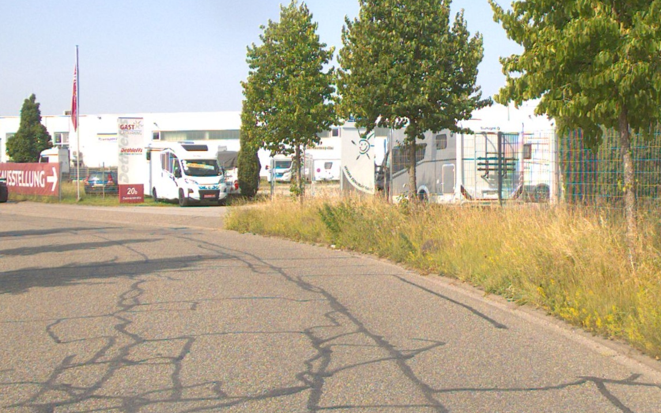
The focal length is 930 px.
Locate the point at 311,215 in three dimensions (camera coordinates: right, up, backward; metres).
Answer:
(-0.41, -0.19, -20.77)

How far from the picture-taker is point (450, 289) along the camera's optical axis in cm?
1139

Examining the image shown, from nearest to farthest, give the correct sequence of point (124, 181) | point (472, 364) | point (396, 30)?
point (472, 364) → point (396, 30) → point (124, 181)

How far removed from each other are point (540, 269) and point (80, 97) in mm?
42753

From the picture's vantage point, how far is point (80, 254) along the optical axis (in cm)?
1723

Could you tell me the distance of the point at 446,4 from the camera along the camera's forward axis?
17.4 m

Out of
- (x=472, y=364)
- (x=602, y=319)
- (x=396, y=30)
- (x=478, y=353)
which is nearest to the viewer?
(x=472, y=364)

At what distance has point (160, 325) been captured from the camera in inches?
351

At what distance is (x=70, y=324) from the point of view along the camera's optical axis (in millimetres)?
9351

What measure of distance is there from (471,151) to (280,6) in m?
6.95

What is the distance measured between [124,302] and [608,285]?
523 centimetres

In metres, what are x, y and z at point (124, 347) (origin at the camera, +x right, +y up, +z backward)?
(-1.71, -1.12, -7.97)

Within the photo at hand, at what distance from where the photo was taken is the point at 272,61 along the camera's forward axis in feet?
79.1

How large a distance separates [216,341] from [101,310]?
7.88 ft

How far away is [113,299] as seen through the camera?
35.7 feet

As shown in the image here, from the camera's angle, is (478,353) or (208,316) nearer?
(478,353)

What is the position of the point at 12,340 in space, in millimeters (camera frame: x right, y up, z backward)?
(-2808, -1129, -8549)

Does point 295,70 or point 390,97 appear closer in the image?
point 390,97

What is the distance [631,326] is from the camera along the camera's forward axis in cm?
762

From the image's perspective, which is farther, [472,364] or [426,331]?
[426,331]

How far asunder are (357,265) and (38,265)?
204 inches

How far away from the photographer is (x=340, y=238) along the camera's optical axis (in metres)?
18.3

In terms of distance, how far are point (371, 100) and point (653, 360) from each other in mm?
10550
